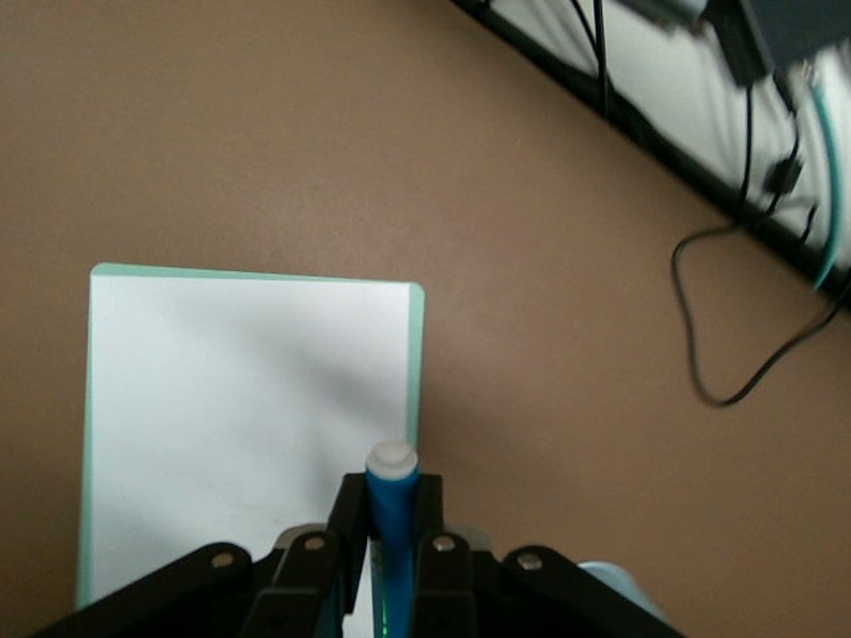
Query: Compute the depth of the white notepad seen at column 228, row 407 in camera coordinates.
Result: 35.0 cm
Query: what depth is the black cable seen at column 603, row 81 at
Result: 37.3 cm
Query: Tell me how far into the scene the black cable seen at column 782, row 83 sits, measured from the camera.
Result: 38.2 cm
